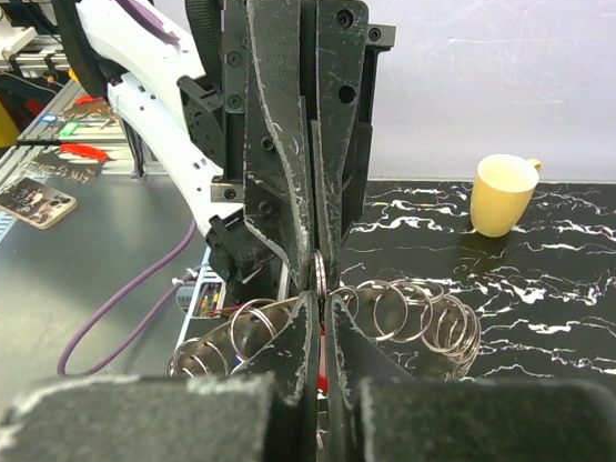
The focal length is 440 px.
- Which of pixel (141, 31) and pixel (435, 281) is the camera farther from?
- Comparing pixel (435, 281) and pixel (141, 31), the more distant object is pixel (435, 281).
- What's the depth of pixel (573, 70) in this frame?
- Relative to the camera, pixel (573, 70) sits at a depth of 0.651 meters.
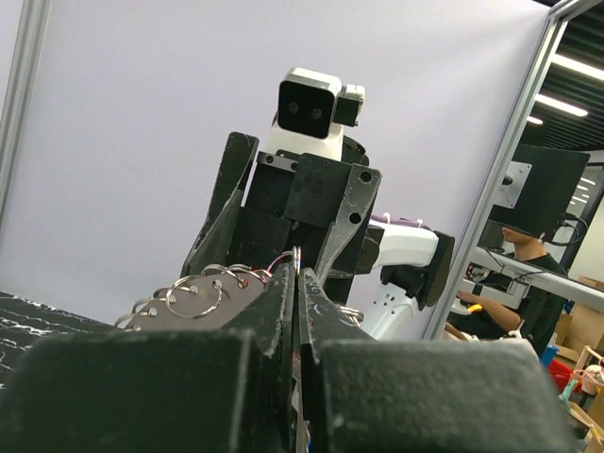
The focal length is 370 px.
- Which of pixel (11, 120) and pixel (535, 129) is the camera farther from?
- Comparing pixel (535, 129) and pixel (11, 120), the more distant object is pixel (535, 129).
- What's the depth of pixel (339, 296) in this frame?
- Relative to the camera, pixel (339, 296) sits at a depth of 0.262 meters.
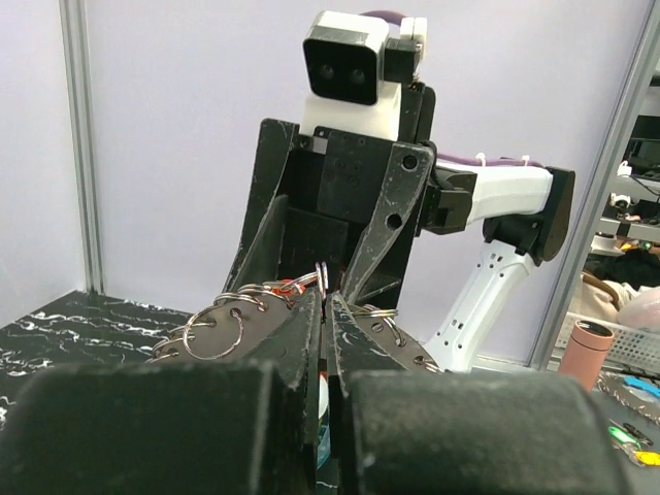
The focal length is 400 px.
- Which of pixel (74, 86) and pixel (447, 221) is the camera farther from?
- Comparing pixel (447, 221) and pixel (74, 86), the more distant object is pixel (74, 86).
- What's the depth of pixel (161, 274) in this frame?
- Relative to the camera, pixel (161, 274) sits at a depth of 0.936 meters.
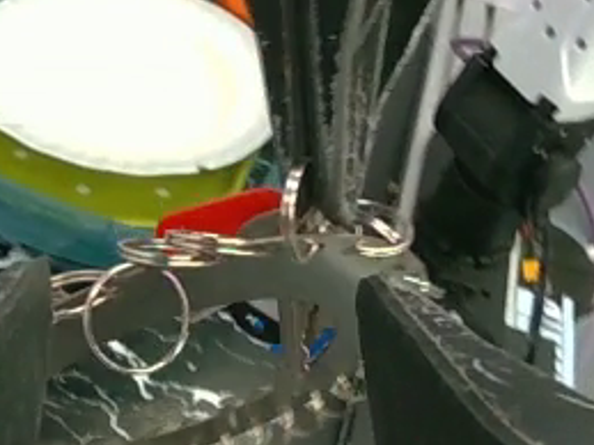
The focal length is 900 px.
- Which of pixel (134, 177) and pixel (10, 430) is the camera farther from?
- Comparing pixel (10, 430) and pixel (134, 177), the more distant object is pixel (134, 177).
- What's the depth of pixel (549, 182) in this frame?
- Relative to the camera, pixel (549, 182) sits at a depth of 0.532 meters.
